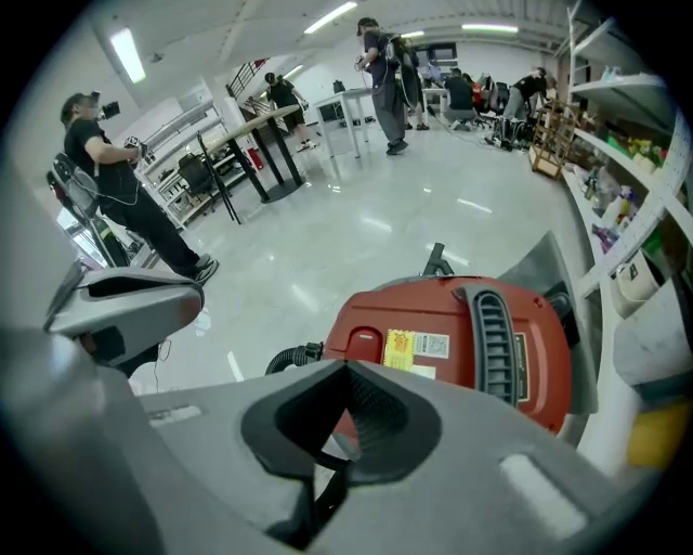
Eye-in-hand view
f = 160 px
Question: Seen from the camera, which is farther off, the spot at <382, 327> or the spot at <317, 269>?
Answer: The spot at <317, 269>.

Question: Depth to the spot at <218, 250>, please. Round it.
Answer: ~128 centimeters.

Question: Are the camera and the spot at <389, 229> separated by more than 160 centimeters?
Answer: No.

